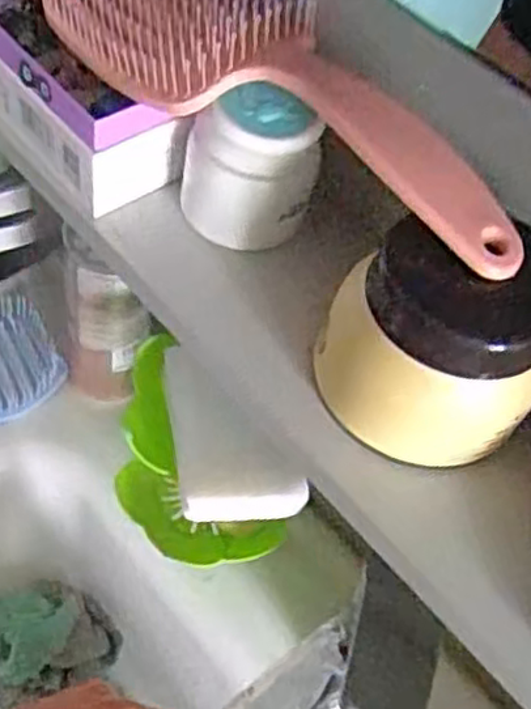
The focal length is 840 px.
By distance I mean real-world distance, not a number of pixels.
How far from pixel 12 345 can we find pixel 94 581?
0.187 metres

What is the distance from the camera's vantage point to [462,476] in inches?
12.62

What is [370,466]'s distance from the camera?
0.316 meters

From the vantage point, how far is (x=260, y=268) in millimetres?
372

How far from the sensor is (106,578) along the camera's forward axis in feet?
1.988

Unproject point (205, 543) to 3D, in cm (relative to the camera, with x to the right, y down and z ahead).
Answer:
(-3.8, 12.0, 51.9)

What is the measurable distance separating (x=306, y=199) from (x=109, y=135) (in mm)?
87

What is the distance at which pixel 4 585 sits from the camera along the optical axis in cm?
59.7

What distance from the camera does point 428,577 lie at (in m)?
0.304

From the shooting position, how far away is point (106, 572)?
0.604 meters

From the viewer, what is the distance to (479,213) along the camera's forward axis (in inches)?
11.50

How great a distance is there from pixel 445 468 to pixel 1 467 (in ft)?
1.194

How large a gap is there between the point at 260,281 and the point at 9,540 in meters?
0.330

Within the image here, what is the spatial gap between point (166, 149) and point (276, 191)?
0.189 feet

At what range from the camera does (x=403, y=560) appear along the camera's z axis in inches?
12.09

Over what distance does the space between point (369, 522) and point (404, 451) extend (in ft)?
0.096

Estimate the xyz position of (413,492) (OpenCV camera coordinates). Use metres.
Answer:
(0.053, 0.052, 0.315)

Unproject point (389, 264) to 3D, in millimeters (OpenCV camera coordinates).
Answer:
(42, -31, 308)
